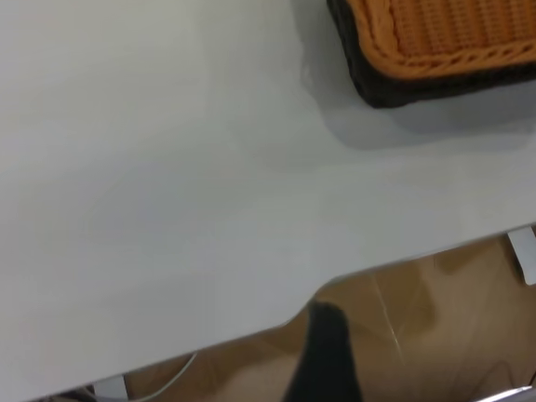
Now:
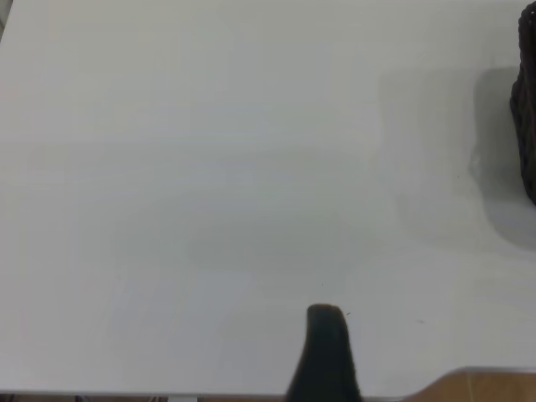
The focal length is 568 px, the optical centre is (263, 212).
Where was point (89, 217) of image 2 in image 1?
out of view
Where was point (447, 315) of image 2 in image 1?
[307, 237]
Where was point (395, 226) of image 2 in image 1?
[240, 159]
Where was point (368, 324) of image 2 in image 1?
[234, 267]
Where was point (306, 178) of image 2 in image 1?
[138, 129]
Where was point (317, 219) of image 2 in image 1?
[160, 171]
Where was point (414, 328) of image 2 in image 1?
[279, 259]
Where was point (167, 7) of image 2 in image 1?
out of view
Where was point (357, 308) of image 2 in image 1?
[221, 254]
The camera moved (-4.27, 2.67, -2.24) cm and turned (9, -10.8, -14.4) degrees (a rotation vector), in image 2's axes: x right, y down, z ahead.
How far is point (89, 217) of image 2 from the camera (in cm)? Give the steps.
Match in image 1: out of view, so can't triangulate
Estimated depth ≈ 50.8 cm
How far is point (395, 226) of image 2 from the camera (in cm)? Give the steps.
Match in image 1: (240, 159)
Lens distortion: small
Corrected for the turn = (240, 159) rotated by (-9, 10.8, 14.4) degrees = (350, 257)
Parallax in x = 350 − 395 = -45 px
Pixels from centre = 350 − 263 = 87 px
Depth = (focal length × move right − pixels from centre × move ahead) / parallax = (568 × (-4.27) − 87 × (-2.24)) / (-45) = (-2425.36 − (-194.88)) / (-45) = -2230.48 / (-45) = 49.6 cm
